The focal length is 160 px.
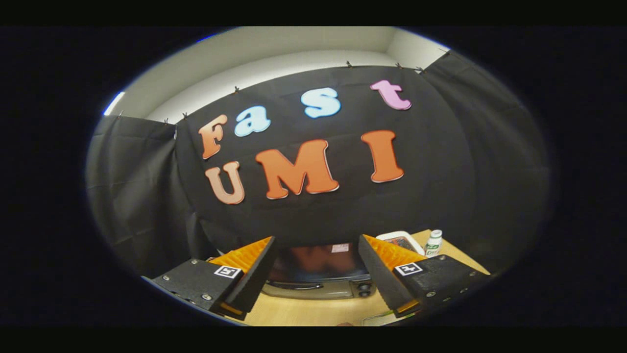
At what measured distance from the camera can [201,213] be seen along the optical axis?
87.9 centimetres

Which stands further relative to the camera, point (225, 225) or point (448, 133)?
point (225, 225)

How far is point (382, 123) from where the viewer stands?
63.7 centimetres

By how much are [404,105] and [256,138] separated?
75.8 centimetres

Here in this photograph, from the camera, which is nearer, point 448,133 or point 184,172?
point 448,133

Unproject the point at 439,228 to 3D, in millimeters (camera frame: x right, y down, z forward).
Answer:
(677, 288, 667)

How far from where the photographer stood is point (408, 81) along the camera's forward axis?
578 mm

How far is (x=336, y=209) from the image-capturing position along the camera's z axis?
0.732 m

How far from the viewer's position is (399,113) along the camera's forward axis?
611mm

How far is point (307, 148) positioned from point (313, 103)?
0.256 metres

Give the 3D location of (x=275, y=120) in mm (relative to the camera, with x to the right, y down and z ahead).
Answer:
(-202, -343, 697)

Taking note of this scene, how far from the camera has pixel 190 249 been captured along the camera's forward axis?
0.788 metres

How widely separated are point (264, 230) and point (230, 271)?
0.824m

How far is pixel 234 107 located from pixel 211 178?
492 mm

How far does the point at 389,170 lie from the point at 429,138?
0.294m

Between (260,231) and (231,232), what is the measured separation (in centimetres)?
23.1

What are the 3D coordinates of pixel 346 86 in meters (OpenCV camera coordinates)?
(0.137, -0.524, 0.622)

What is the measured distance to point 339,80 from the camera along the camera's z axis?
24.40 inches

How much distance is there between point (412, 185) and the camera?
2.171ft

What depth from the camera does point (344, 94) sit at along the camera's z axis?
0.632 metres
